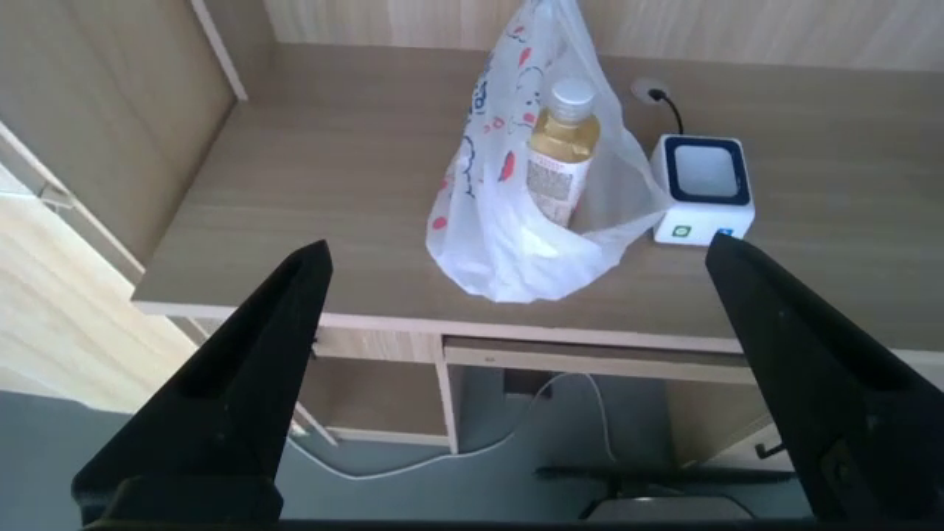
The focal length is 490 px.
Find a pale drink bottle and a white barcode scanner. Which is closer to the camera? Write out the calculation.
Pale drink bottle: pixel (558, 149), depth ~ 44.0 cm
White barcode scanner: pixel (702, 185), depth ~ 51.6 cm
Depths: 44.0 < 51.6
Closer to the camera: pale drink bottle
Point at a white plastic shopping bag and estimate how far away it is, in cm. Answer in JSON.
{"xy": [516, 205], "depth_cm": 41.2}
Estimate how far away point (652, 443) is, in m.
1.11
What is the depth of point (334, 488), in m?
1.07
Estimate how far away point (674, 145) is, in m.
0.54
